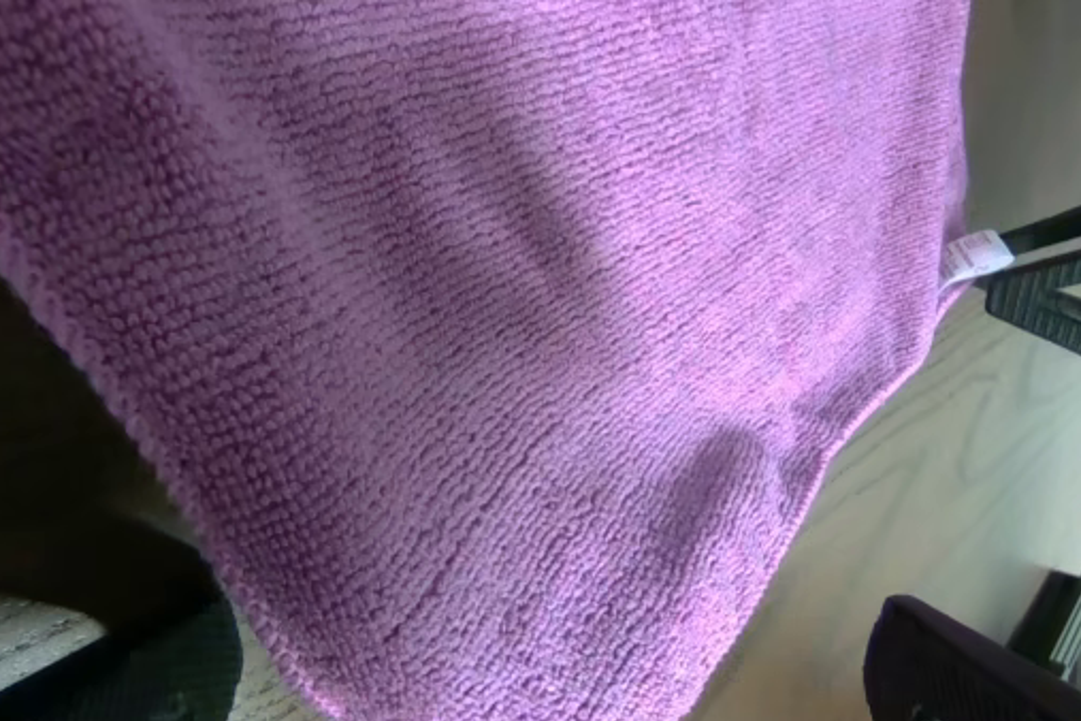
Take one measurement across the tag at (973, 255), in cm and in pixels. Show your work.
Actual size ≈ 2.3 cm
Edge pixels: (941, 266), (1006, 245)
Apparent size = √((1006 − 941)² + (266 − 245)²) = 68 px
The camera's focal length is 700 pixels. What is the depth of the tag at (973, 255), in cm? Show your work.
Distance = focal length × actual size ÷ apparent size = 700 × 2.3 ÷ 68 = 23.7 cm
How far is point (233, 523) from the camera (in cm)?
7.5
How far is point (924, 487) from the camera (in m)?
0.29
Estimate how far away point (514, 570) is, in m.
0.11
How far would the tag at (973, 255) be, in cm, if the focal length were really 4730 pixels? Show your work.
Distance = focal length × actual size ÷ apparent size = 4730 × 2.3 ÷ 68 = 160.0 cm
